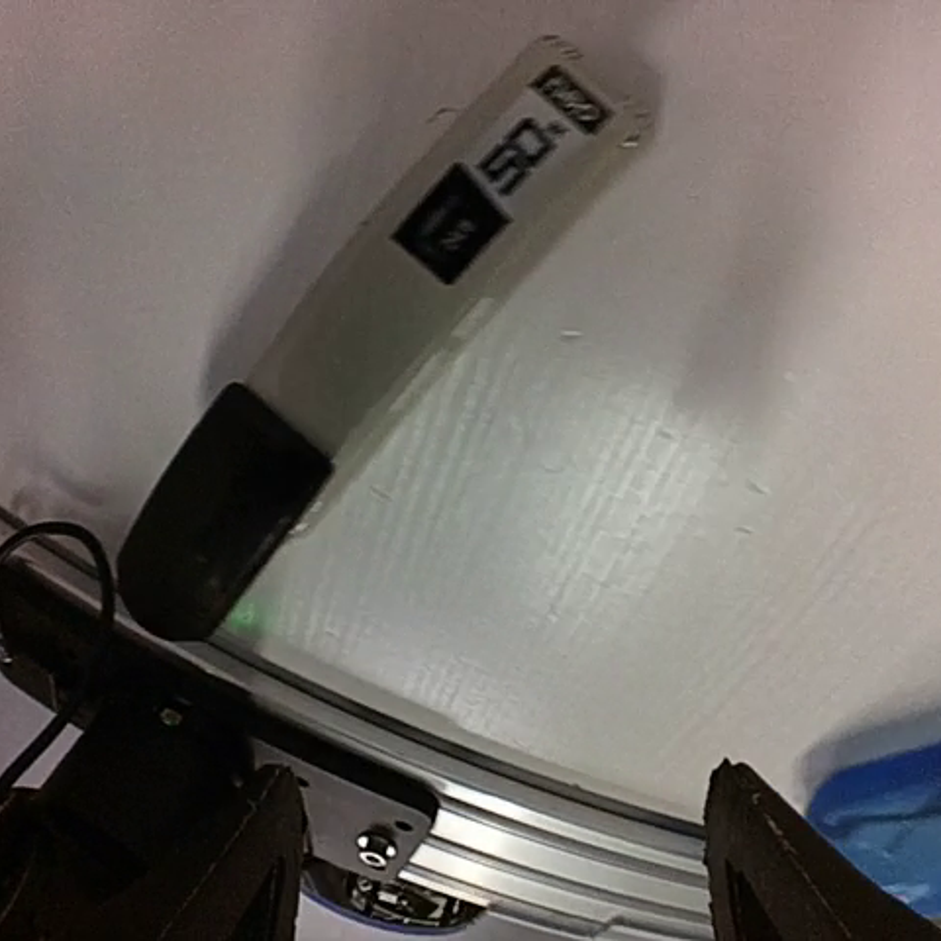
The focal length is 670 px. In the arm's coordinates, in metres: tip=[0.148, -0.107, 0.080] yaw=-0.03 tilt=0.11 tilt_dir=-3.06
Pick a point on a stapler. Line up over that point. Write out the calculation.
Stapler: at (393, 295)
Spot straight below the gripper: (551, 508)
Gap right in the picture: about -0.025 m
Gap up in the picture: about 0.065 m
Picture right, in the arm's axes = (cos(yaw), sin(yaw)) = (cos(-0.03), sin(-0.03)) = (1.000, -0.030)
Picture up, in the arm's axes = (-sin(yaw), cos(yaw)) = (0.030, 1.000)
Move = gap right * picture right + gap up * picture up = -0.025 * (1.000, -0.030) + 0.065 * (0.030, 1.000) = (-0.023, 0.066) m
Target = tip + move = (0.148, -0.107) + (-0.023, 0.066) = (0.125, -0.041) m
Length of the move = sqrt((-0.023)^2 + 0.066^2) = 0.070 m
Lined up before moving (within 0.02 m)? 0.070 >= 0.02, so no
